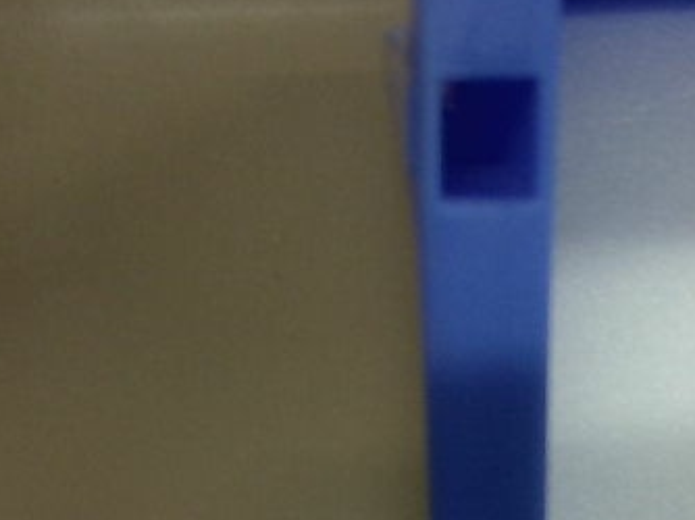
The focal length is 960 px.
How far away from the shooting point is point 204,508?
279mm

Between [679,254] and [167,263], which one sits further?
[167,263]

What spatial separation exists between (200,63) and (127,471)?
0.378 feet

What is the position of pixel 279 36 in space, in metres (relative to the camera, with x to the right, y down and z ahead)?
(-0.017, -0.056, 0.253)

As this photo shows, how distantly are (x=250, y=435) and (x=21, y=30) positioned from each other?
12.1cm

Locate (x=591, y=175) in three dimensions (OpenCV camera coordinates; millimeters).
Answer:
(55, -19, 215)

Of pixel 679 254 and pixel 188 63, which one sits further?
pixel 188 63

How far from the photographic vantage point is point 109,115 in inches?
10.18

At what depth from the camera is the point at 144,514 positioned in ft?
0.920

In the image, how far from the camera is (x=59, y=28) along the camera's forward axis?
10.04 inches

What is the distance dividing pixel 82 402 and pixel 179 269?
0.157 ft

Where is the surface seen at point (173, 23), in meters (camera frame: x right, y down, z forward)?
(-0.043, -0.059, 0.253)

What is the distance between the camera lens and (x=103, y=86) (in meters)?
0.257

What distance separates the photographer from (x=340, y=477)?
27.6 cm

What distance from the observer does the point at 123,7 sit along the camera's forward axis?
253mm

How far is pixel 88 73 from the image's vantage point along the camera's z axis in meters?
0.257

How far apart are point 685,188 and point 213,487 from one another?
155 millimetres

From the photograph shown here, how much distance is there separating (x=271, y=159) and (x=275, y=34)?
31mm

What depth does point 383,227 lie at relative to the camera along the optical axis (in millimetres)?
261

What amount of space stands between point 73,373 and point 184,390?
0.030m

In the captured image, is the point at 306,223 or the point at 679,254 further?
the point at 306,223
